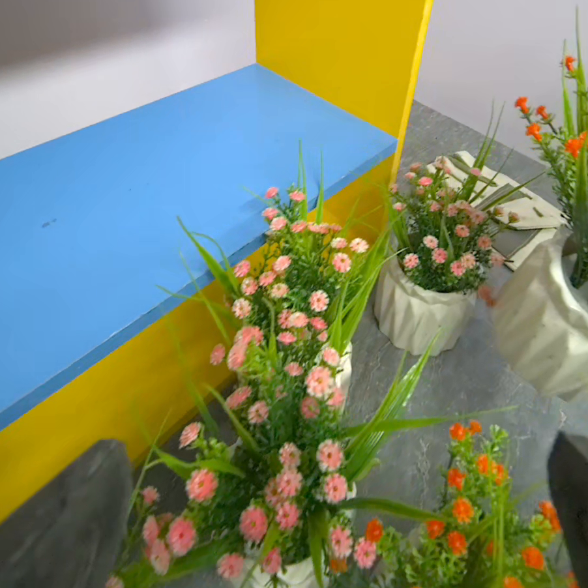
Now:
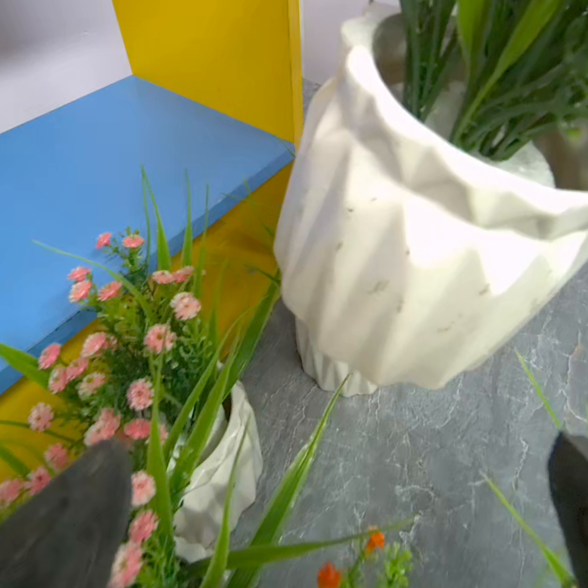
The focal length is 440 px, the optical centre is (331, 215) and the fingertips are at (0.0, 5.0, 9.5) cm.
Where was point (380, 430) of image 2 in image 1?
[442, 385]
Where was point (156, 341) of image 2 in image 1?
[340, 264]
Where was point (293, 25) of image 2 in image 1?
[419, 45]
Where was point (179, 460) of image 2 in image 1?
[339, 353]
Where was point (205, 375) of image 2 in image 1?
[351, 302]
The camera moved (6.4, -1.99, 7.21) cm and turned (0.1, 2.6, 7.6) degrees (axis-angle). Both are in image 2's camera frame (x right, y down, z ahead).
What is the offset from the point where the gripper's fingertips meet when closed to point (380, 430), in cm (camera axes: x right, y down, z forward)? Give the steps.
Same point in image 1: (442, 385)
Lens distortion: small
With the camera's turn undone = (442, 385) rotated by (-0.1, -2.6, -7.6) degrees = (442, 369)
Shift in x = 442 - 380 = 62 px
Pixels from centre = 442 - 331 = 111 px
Depth = (focal length * move right - pixels from centre * move ahead) / shift = (440 * 6.4 - 111 * 7.21) / 62 = (2816 - 800.31) / 62 = 2015.69 / 62 = 32.5 cm
Right of the camera ≈ 3.6 cm
Down from the camera ≈ 14.9 cm
From the fingertips = (right, down, depth) - fingertips = (3.6, 14.9, 32.5) - (0.0, 5.0, 9.5) = (3.6, 9.9, 23.0) cm
Between the fingers? no
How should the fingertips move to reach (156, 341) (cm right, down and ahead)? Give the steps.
Same point in image 1: (340, 264)
Lens distortion: small
With the camera's turn undone = (340, 264) rotated by (-0.1, -2.6, -7.6) degrees = (327, 264)
Shift in x = 327 - 156 = 171 px
Pixels from centre = 327 - 331 = -4 px
Depth = (focal length * move right - pixels from centre * move ahead) / shift = (440 * 6.4 - (-4) * 7.21) / 171 = (2816 - (-28.84)) / 171 = 2844.84 / 171 = 16.6 cm
Right of the camera ≈ -6.7 cm
Down from the camera ≈ 4.5 cm
From the fingertips = (right, down, depth) - fingertips = (-6.7, 4.5, 16.6) - (0.0, 5.0, 9.5) = (-6.7, -0.5, 7.1) cm
Between the fingers? no
